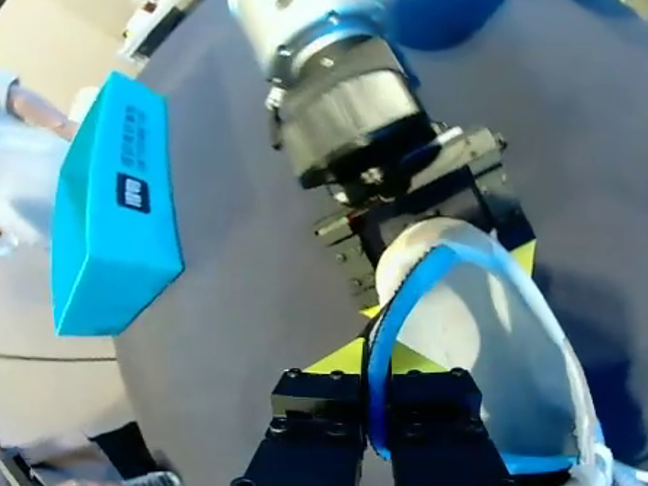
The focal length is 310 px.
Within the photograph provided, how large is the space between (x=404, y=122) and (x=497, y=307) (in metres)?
0.09

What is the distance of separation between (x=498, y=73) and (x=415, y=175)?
160 mm

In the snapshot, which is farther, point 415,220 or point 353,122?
point 415,220

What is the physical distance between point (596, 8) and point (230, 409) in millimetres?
617

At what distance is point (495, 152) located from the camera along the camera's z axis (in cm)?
14.5

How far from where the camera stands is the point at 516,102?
0.663 feet

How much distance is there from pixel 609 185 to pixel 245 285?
0.35 m

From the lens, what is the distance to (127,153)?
0.37 metres

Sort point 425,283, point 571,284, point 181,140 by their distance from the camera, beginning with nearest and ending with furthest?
1. point 425,283
2. point 571,284
3. point 181,140

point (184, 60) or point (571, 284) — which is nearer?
point (571, 284)

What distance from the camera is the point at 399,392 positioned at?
0.267ft

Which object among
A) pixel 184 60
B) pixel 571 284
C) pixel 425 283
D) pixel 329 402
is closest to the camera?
pixel 329 402

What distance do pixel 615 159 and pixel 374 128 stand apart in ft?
0.70

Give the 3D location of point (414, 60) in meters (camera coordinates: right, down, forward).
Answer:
(0.083, -0.180, 0.255)

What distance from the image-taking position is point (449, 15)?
0.24 metres

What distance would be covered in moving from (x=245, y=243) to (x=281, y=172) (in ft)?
0.28

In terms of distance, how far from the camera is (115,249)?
0.978 feet

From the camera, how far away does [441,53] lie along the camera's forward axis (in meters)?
0.24

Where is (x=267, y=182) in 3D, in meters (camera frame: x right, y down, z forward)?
(-0.062, -0.063, 0.323)

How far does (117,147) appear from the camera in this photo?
35.5 centimetres

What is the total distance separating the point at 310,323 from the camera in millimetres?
275

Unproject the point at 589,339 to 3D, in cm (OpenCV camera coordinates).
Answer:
(19.0, 7.8, 15.6)

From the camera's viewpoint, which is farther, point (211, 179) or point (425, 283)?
point (211, 179)
